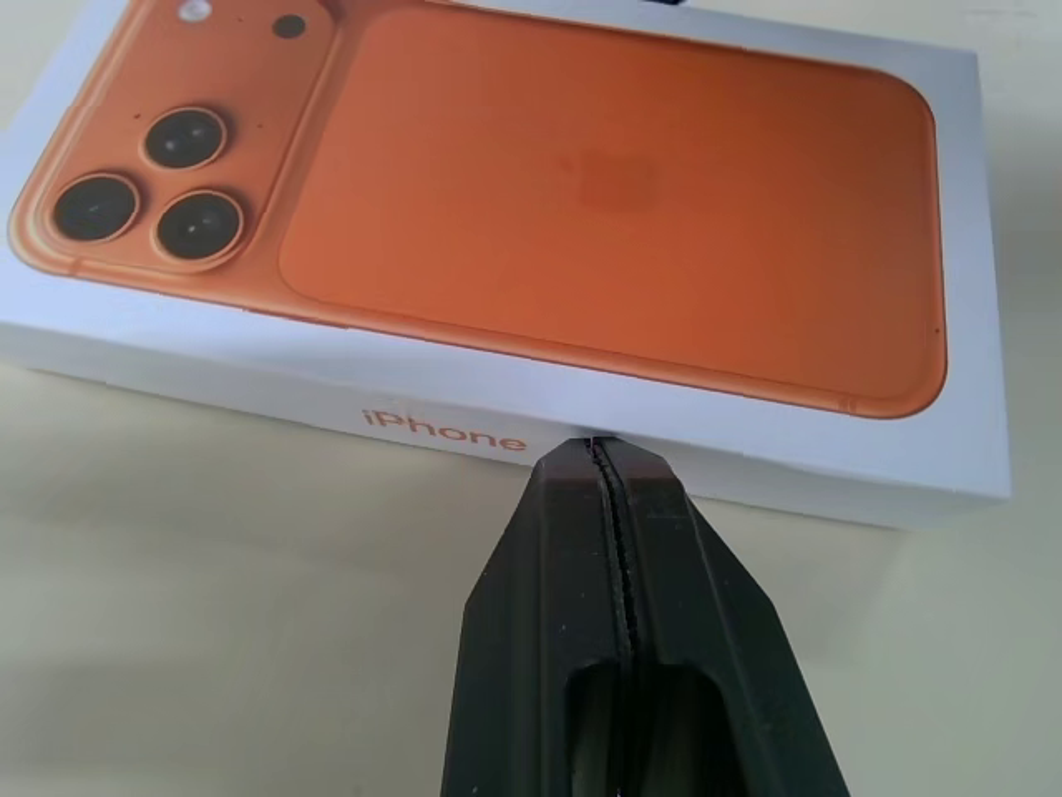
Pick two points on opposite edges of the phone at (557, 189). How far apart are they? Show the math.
Real size ≈ 14.7 cm
Edges: (72, 107), (939, 255)
Size in the image = sqrt((939 - 72)^2 + (255 - 107)^2) = 880 px
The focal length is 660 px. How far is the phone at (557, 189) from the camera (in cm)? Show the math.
Depth = focal length * real size / size in the image = 660 * 14.7 / 880 = 11.0 cm
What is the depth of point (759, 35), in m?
0.12
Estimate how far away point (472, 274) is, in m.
0.10
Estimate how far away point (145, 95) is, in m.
0.11
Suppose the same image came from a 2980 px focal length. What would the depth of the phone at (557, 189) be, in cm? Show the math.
Depth = focal length * real size / size in the image = 2980 * 14.7 / 880 = 49.8 cm
